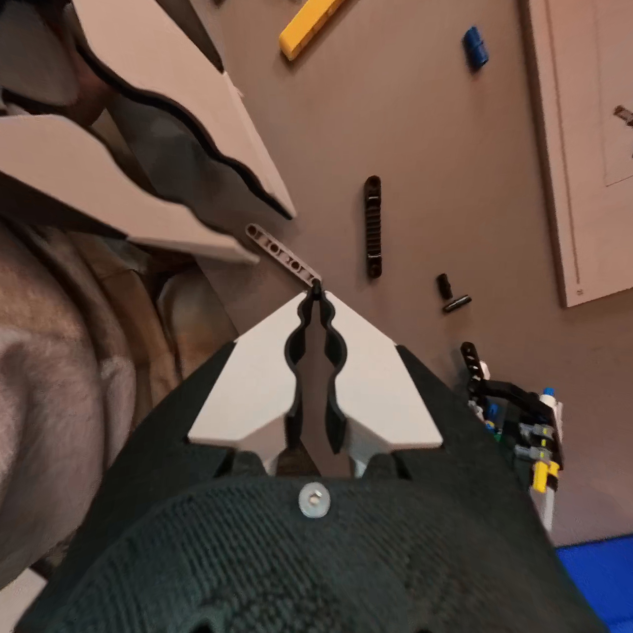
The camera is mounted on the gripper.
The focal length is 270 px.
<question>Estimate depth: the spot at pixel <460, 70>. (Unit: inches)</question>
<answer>5.1 inches</answer>
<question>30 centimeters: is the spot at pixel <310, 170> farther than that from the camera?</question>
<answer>nope</answer>
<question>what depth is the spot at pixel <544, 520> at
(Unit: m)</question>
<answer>0.156 meters</answer>
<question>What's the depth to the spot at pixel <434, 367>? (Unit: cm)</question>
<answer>19.0 centimeters</answer>
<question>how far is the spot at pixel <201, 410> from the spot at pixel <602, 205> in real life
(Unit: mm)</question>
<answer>217 millimeters</answer>
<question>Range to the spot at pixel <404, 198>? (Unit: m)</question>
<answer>0.152 meters</answer>
